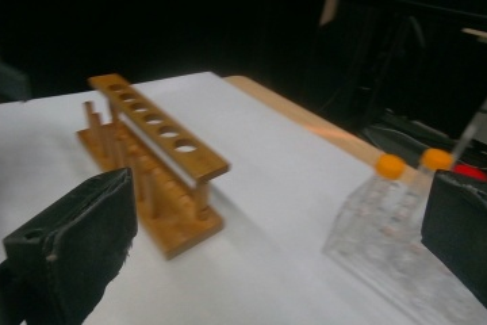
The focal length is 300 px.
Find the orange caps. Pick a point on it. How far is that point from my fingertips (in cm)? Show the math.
Where the fingertips would meet: at (271, 179), depth: about 11.2 cm
Orange caps: at (390, 165), depth: about 22.6 cm
Ahead = object depth - fingertip depth = 22.6 - 11.2 = 11.4 cm
Right of the fingertips: about 10.0 cm
Down from the fingertips: about -0.4 cm
Distance = sqrt(ahead^2 + right^2 + down^2) = sqrt(11.4^2 + 10.0^2 + (-0.4)^2) = 15.2 cm
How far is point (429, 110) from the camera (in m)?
1.992
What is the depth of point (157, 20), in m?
1.141
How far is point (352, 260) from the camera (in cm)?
28.7
